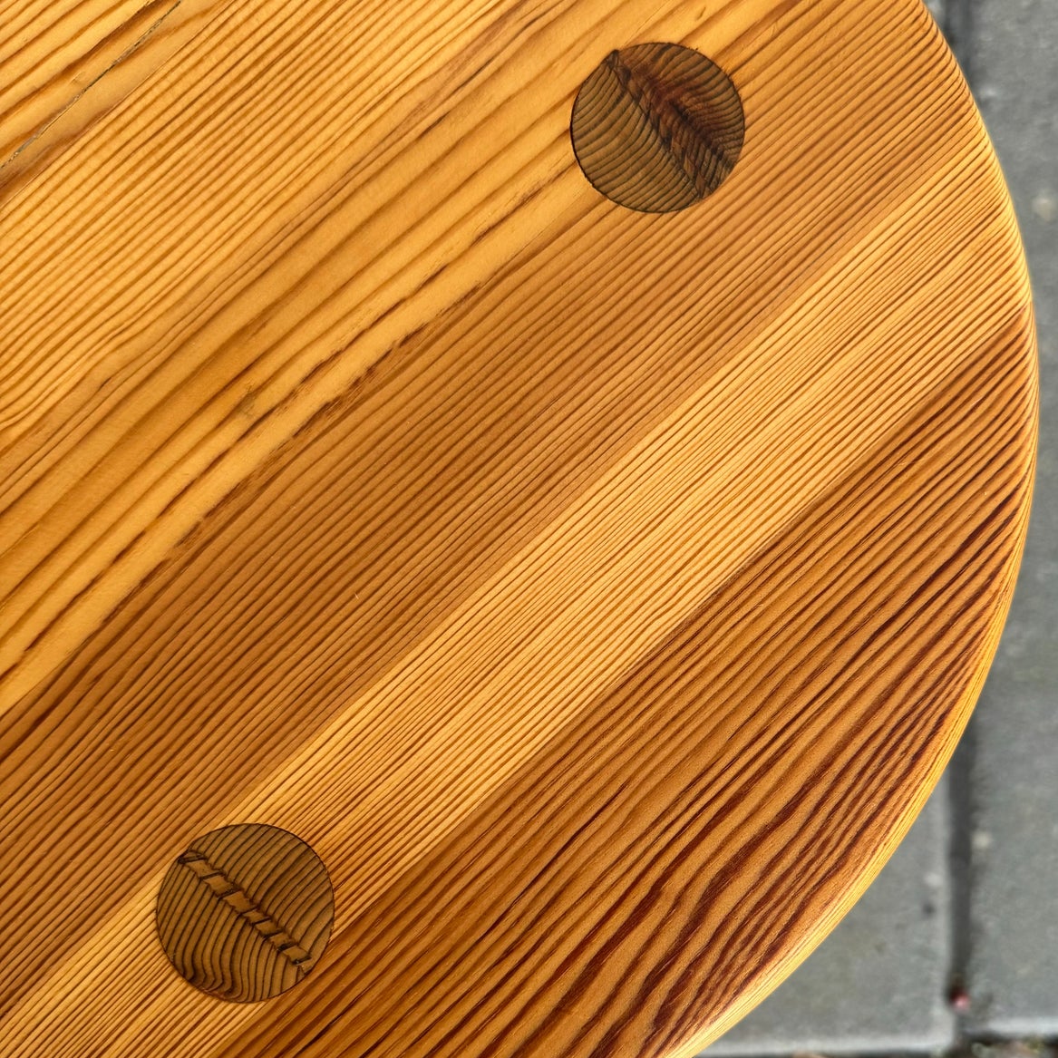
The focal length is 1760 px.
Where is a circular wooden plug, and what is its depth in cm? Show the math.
Pixel: (245, 912)
Opposite edges: (184, 976), (308, 847)
Span in pixels = √((308 - 184)² + (976 - 847)²) = 179 px
True span ≈ 3.5 cm
Depth = focal length × true span / span in pixels = 1760 × 3.5 / 179 = 34.4 cm
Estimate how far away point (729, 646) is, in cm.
34.9
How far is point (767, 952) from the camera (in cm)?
34.0
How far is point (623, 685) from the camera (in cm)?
34.9
